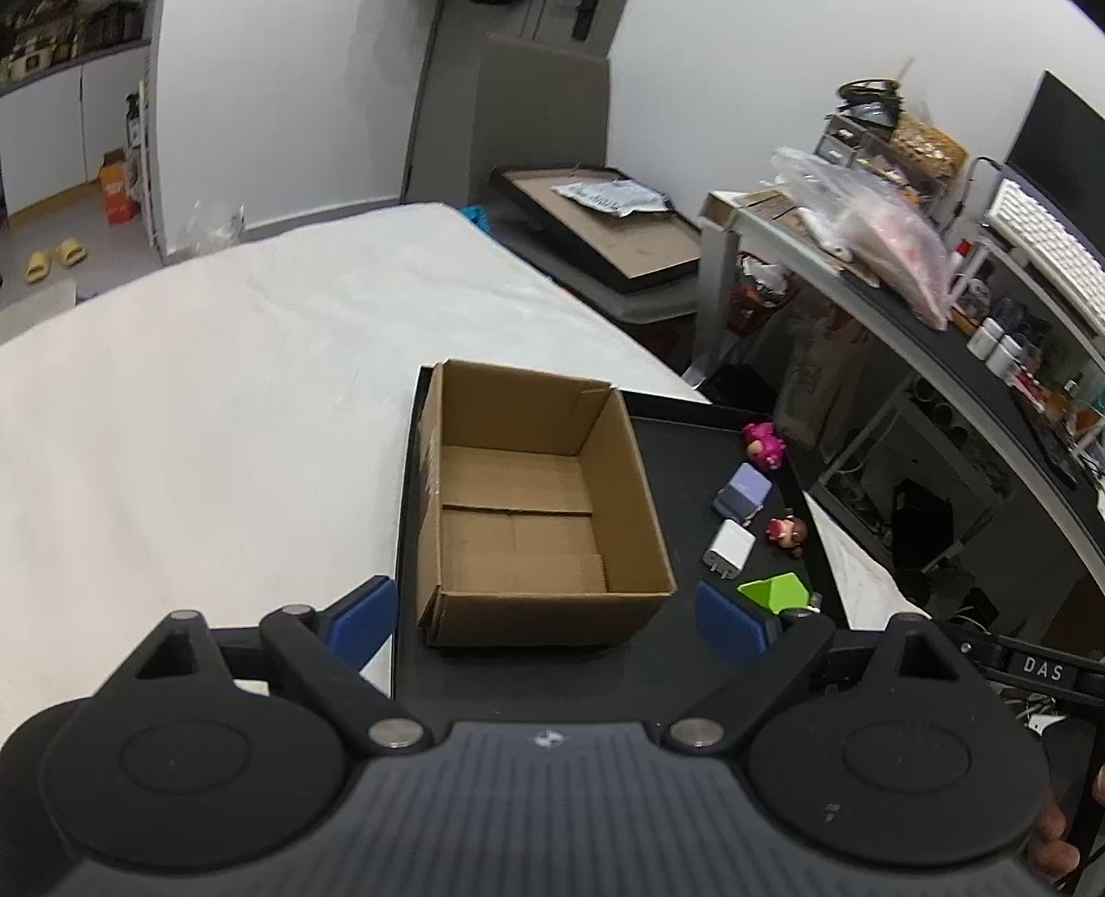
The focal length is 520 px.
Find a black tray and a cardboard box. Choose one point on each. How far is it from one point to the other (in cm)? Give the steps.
Black tray: at (692, 446), depth: about 54.0 cm
Cardboard box: at (539, 528), depth: about 41.7 cm
Gap in the image plane: about 17.8 cm
Depth gap = 54.0 - 41.7 = 12.3 cm
Distance = sqrt(gap in the image plane^2 + depth gap^2) = sqrt(17.8^2 + 12.3^2) = 21.6 cm
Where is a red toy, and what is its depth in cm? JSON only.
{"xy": [765, 450], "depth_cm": 52.4}
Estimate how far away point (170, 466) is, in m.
0.363
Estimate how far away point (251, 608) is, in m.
0.313
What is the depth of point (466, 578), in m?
0.372
